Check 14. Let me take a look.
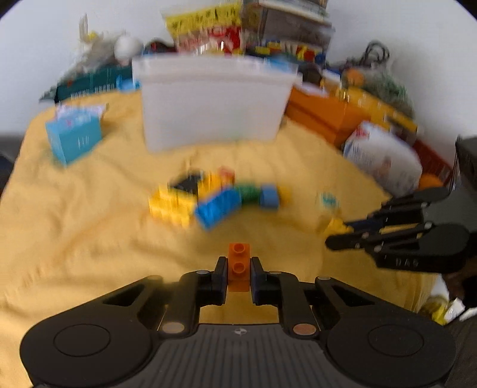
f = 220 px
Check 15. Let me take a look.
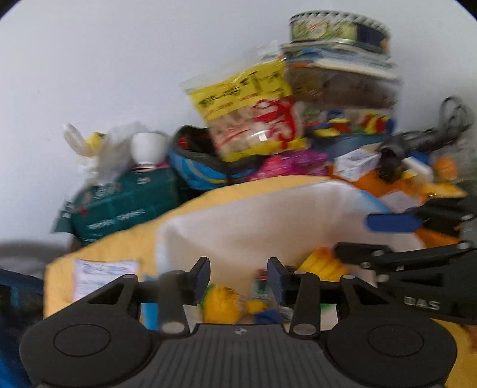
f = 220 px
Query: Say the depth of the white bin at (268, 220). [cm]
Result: It's roughly 29 centimeters from the lens.
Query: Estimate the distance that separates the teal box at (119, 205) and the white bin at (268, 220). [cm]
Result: My estimate is 31 centimeters.
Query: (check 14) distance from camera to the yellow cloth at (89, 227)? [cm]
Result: Close to 20 centimeters.
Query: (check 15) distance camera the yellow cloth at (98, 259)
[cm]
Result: I'd estimate 33 centimeters.
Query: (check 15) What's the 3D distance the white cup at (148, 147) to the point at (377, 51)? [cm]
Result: Roughly 54 centimeters in a straight line.
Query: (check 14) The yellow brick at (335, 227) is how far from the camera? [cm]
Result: Around 24 centimeters.
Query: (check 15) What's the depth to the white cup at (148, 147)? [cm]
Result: It's about 45 centimeters away.
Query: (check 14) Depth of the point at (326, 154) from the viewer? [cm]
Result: The point at (326, 154) sits about 39 centimeters away.
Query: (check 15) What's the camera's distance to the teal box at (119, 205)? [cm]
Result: I'd estimate 41 centimeters.
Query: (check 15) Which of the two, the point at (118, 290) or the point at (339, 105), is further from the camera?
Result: The point at (339, 105) is the farther one.
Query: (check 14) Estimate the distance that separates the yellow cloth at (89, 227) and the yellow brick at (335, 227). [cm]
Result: Close to 27 centimeters.
